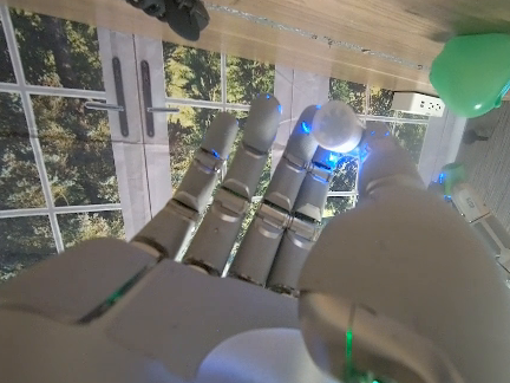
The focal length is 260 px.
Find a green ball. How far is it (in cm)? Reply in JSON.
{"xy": [477, 64], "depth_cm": 24.5}
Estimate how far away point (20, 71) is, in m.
0.42
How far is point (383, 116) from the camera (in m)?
0.75
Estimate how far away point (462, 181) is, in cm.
21.8
